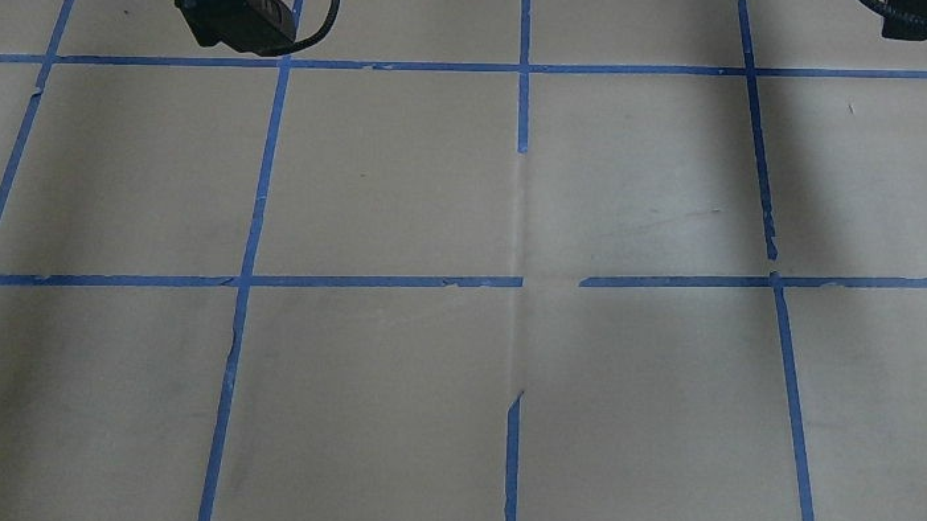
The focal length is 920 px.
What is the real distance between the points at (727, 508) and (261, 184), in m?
0.523
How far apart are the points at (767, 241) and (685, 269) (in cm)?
8.5
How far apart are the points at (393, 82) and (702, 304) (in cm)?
38.6
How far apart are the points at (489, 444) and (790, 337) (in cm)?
28.3
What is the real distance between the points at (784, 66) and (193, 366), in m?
0.645
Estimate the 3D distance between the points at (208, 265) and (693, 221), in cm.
45.3
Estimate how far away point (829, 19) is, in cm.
102.6
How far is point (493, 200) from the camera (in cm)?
89.4
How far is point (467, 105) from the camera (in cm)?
94.7
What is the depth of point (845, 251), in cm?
88.1
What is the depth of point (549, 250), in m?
0.867
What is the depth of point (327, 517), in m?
0.744
